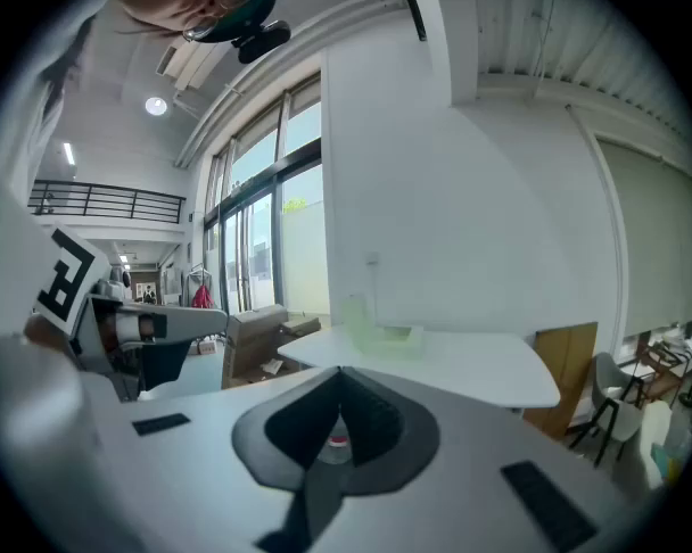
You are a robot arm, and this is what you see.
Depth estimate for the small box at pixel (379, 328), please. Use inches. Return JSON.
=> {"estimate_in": 39.5}
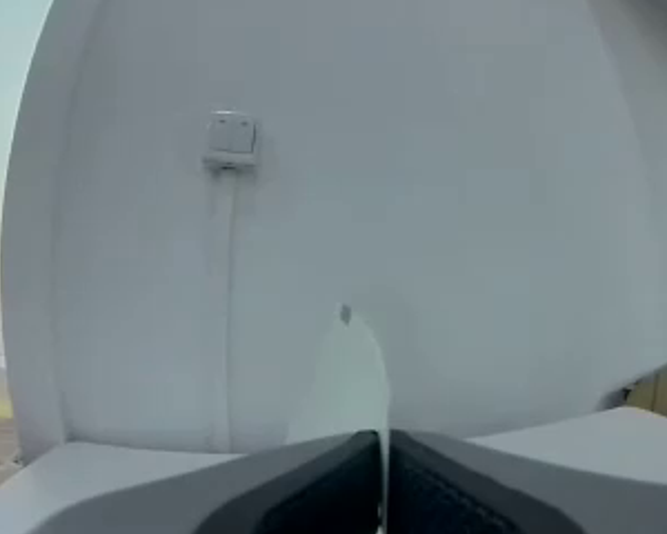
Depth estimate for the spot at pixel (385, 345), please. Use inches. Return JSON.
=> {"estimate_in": 23.2}
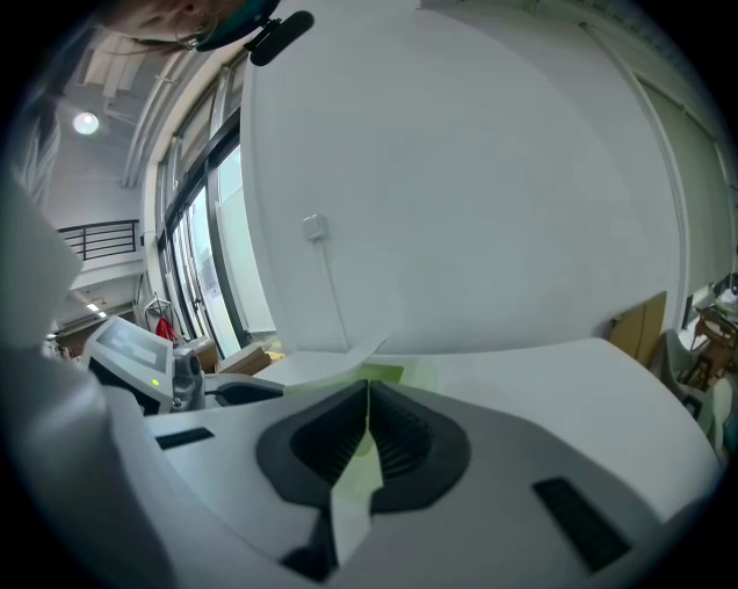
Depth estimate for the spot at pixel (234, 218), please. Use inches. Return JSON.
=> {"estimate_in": 48.8}
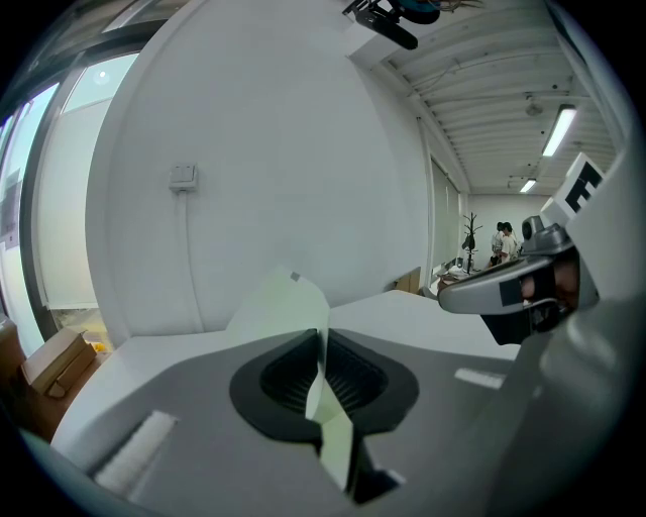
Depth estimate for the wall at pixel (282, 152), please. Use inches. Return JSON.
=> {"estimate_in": 19.9}
